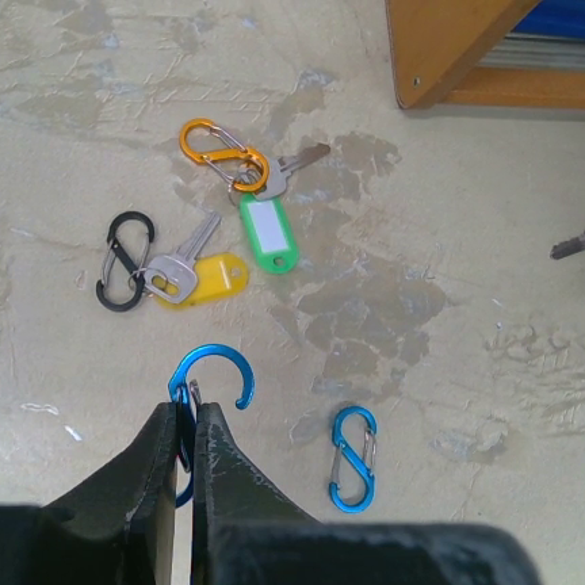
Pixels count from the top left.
(1) I'd like to know the width of the orange clip at x=244, y=153. Tell me briefly.
Solution: Maybe 0.8 inches.
(2) What's the 3D distance the black clip at x=114, y=248 to the orange clip at x=244, y=153? Tell me briefly.
Solution: ~3.3 inches
(3) how far away is the green-tagged key at x=271, y=237 from the camera in this shot
Answer in a sentence.
Solution: It's 10.5 inches away.
(4) What's the length of the vector from the yellow-tagged key at x=222, y=274 to the green-tagged key at x=271, y=237? Tell me briefly.
Solution: Approximately 1.2 inches.
(5) how big is the orange clip at x=244, y=153 lengthwise
Answer in a sentence.
Solution: I'd say 2.0 inches.
(6) What's the distance to the yellow-tagged key at x=222, y=274 from the camera position? Tell me briefly.
Solution: Maybe 10.4 inches.
